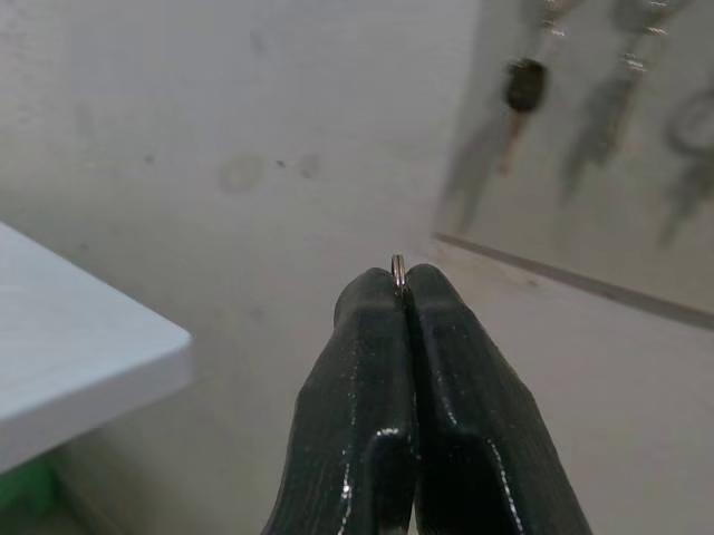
From the viewpoint of this photo, the surface at x=170, y=118 is 54.6cm away.
The straight-line distance between the surface at x=341, y=42 and the surface at x=210, y=165 is 21.6cm.
Depth-wise, of the surface at x=584, y=25 and the surface at x=27, y=331, the nearer is the surface at x=584, y=25.
The surface at x=210, y=165 is at a depth of 52.2cm.
The surface at x=243, y=200 sits 50.4cm from the camera.
Measured from the camera, the surface at x=341, y=42 is 39.6cm away.
Measured from the camera, the surface at x=549, y=269 is 32.9cm away.
